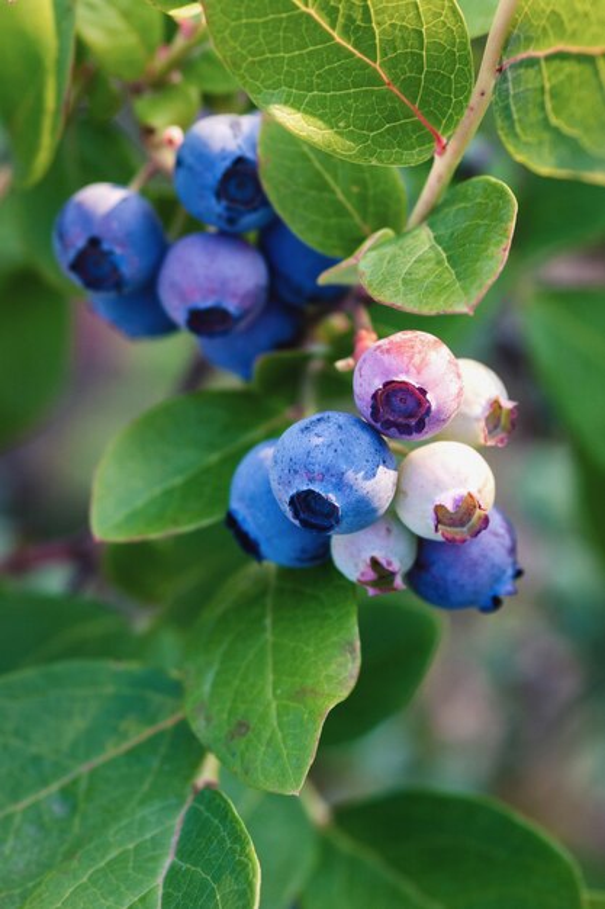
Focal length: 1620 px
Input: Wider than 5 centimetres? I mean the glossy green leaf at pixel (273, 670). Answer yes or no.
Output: No
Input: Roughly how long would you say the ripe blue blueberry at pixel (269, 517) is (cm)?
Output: 1.4
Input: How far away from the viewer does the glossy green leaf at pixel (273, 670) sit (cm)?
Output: 19.8
